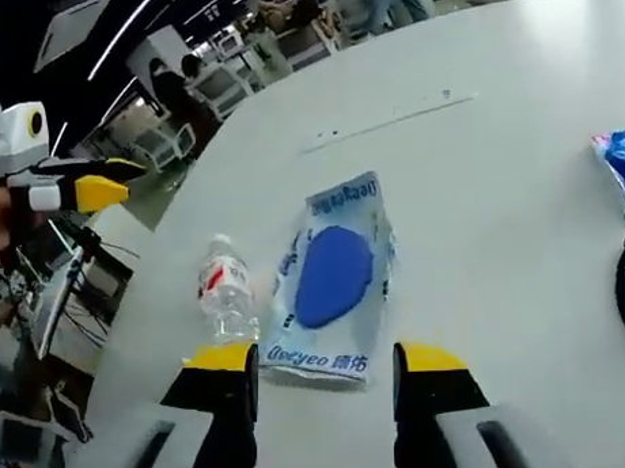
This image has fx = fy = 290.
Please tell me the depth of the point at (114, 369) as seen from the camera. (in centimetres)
The point at (114, 369) sits about 38.7 centimetres away.
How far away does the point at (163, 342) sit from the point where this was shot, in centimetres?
Around 36.0 centimetres.
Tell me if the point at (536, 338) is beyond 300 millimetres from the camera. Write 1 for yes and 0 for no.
0
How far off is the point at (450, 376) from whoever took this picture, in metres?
Depth: 0.073 metres.
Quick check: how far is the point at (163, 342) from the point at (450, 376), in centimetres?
About 40.5 centimetres, straight-line.
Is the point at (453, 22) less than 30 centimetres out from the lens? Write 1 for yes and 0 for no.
0
